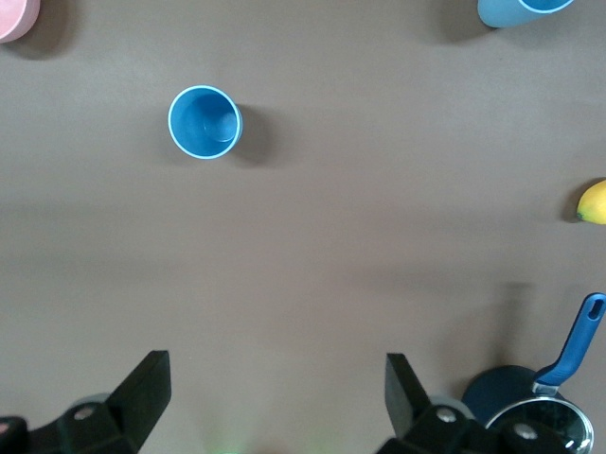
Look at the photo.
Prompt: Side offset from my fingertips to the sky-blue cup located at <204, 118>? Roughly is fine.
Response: 12cm left or so.

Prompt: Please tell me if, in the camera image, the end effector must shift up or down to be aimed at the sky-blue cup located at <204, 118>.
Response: The answer is up.

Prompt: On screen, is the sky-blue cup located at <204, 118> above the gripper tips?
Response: Yes.

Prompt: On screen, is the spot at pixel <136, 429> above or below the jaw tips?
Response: The spot at pixel <136, 429> appears below the jaw tips in the photo.

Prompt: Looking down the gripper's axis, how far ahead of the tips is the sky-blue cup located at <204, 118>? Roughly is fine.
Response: Roughly 36cm ahead of the tips.

